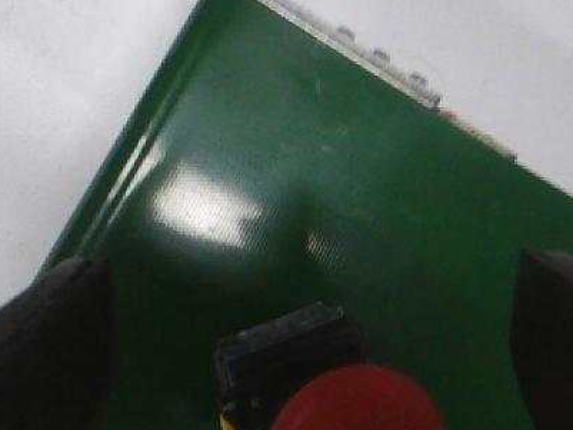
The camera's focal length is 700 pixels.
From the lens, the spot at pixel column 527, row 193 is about 223 millimetres away.
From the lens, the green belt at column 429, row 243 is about 218 millimetres away.
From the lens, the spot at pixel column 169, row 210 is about 201 millimetres away.
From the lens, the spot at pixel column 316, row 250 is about 211 millimetres away.
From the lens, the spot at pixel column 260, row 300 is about 209 millimetres away.
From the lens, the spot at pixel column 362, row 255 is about 214 millimetres away.
